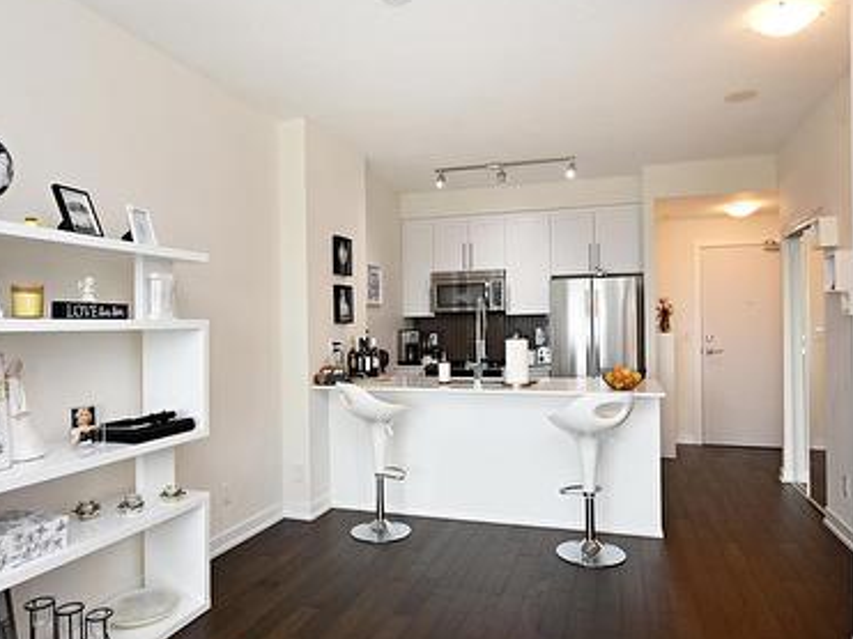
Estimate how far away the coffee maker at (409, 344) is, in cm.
631.2
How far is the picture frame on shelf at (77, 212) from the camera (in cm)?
240.6
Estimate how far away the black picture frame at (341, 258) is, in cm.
462.5
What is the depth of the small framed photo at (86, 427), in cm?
248.6
